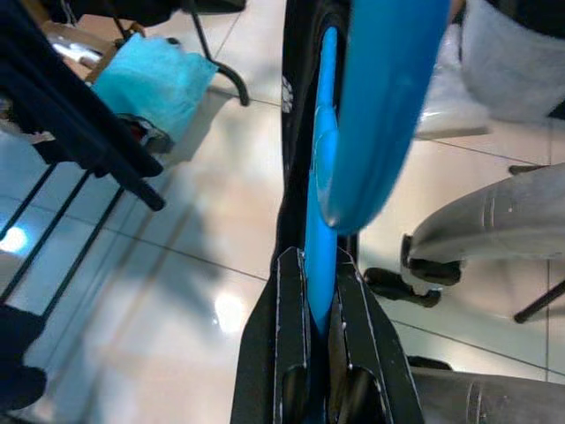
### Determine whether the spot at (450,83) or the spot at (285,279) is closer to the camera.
spot at (285,279)

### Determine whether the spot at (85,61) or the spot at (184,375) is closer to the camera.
spot at (184,375)

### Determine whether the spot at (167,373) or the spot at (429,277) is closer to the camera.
spot at (429,277)

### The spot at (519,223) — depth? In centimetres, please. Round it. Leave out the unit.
41

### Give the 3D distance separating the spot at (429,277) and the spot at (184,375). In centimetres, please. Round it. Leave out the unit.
61

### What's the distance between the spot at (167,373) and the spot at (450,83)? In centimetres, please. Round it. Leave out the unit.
115

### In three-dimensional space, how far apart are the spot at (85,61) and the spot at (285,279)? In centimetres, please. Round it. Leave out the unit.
134

